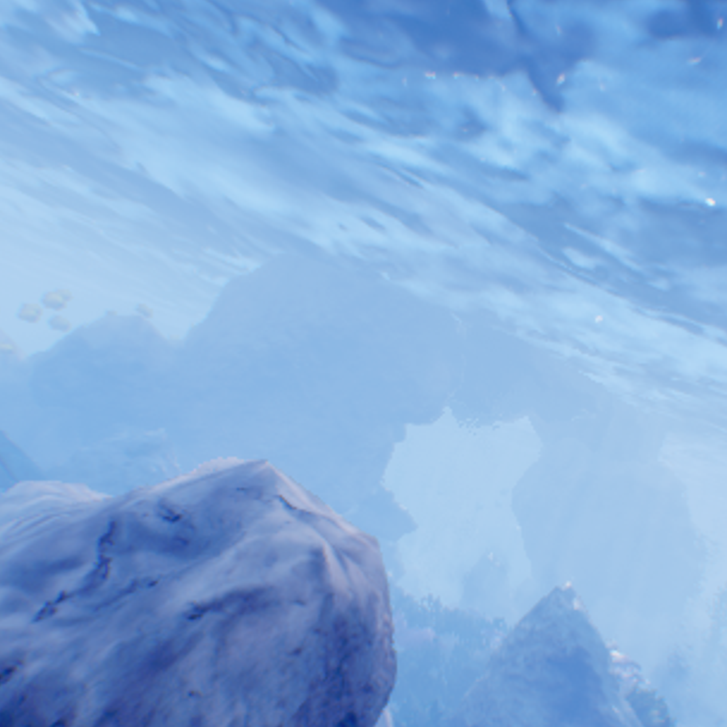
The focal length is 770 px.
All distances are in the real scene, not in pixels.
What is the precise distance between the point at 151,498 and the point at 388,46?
9.46 m

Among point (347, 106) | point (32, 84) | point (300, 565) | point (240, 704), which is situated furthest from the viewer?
point (32, 84)

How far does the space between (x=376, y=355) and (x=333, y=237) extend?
6204mm

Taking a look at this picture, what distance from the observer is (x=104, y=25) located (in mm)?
17128

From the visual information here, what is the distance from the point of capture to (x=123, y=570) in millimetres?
6226

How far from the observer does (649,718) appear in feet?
46.4

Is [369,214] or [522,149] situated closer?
[522,149]

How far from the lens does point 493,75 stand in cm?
1298

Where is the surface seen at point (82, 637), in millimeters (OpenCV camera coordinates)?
(-1774, 1799, 5234)

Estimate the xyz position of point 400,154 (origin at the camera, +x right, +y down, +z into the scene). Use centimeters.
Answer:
(96, -458, 1761)

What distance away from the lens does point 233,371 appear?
1142 inches

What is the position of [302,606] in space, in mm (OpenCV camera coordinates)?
(-394, 1689, 5317)

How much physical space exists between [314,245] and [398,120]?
40.9 ft

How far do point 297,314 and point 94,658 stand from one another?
2489cm

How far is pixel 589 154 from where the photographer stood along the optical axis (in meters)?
14.2

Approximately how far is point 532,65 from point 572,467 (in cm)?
2869

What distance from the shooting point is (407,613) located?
2333cm

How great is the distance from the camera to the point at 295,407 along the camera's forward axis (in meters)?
30.2

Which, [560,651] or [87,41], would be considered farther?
[87,41]

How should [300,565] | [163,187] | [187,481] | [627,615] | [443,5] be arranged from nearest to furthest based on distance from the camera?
[300,565] < [187,481] < [443,5] < [163,187] < [627,615]

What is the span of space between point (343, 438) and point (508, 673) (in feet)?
56.1

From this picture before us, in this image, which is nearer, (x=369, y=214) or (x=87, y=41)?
(x=87, y=41)

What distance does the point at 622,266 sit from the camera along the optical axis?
62.5 feet
